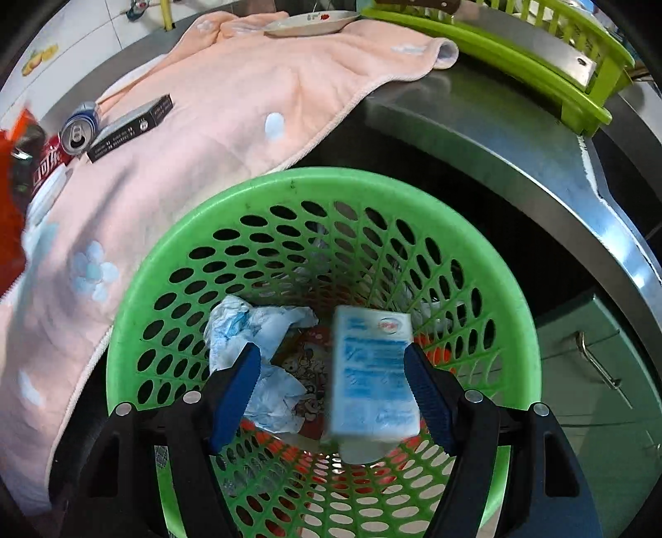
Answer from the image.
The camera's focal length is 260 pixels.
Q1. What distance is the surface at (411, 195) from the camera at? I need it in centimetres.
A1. 15.2 centimetres

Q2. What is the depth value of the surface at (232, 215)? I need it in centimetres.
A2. 16.8 centimetres

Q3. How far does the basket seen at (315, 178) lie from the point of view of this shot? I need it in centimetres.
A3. 16.3 centimetres

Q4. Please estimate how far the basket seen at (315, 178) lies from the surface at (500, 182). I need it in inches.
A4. 5.3 inches

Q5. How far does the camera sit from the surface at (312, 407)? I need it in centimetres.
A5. 20.2 centimetres

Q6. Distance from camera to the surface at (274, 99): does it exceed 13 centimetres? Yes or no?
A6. yes

